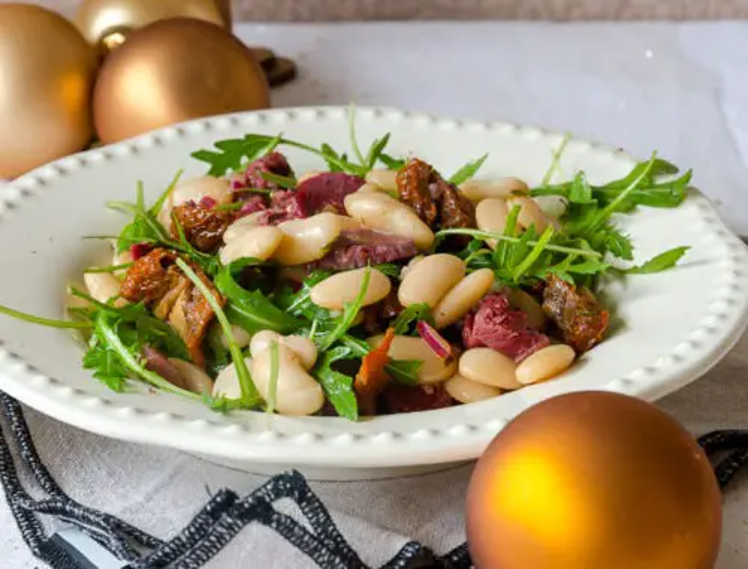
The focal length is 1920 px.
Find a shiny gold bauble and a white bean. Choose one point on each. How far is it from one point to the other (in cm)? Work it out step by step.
Shiny gold bauble: pixel (175, 78), depth ≈ 70.6 cm
White bean: pixel (389, 216), depth ≈ 57.7 cm
Offset across the image ≈ 9.5 cm
Depth offset = 70.6 − 57.7 = 12.9 cm
Distance = √(offset across the image² + depth offset²) = √(9.5² + 12.9²) = 16.0 cm
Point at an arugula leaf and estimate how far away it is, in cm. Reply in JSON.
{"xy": [516, 240], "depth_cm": 56.7}
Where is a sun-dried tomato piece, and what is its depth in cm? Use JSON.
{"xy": [172, 297], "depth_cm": 57.4}
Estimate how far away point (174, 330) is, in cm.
56.9
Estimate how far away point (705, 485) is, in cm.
45.5
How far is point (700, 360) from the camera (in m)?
0.517
